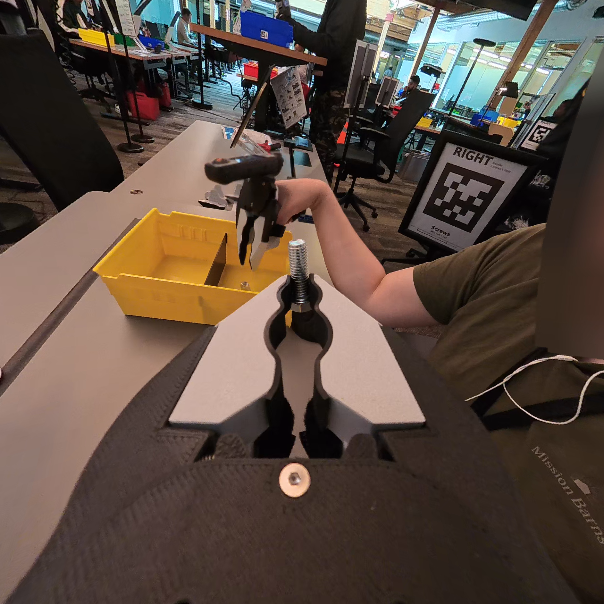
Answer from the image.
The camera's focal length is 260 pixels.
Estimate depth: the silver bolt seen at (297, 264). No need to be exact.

Around 13 cm.

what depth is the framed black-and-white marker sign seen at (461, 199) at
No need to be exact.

Roughly 73 cm.

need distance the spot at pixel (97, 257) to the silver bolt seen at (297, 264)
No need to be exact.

Around 58 cm.

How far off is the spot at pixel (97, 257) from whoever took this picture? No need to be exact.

The depth is 53 cm.

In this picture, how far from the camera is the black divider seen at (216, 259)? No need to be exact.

50 cm from the camera.

